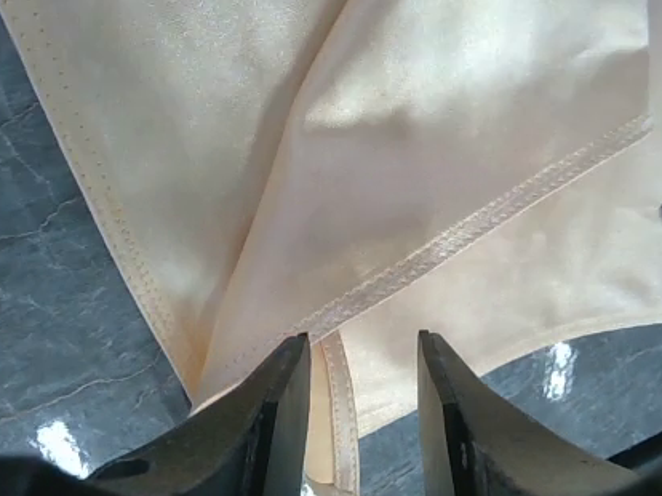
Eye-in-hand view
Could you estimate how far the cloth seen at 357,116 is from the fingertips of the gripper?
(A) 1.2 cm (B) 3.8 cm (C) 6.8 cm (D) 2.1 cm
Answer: (C)
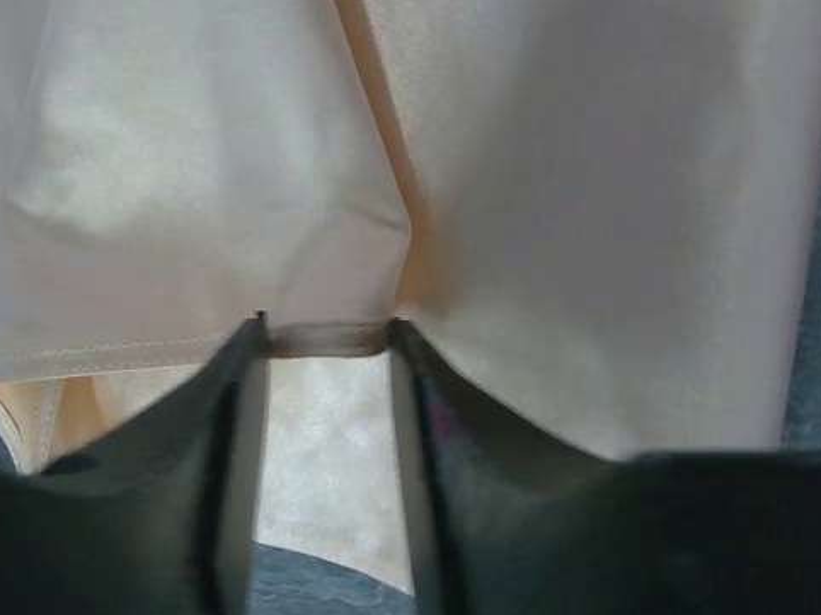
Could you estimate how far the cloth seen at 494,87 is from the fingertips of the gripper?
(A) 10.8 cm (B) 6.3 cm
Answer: (B)
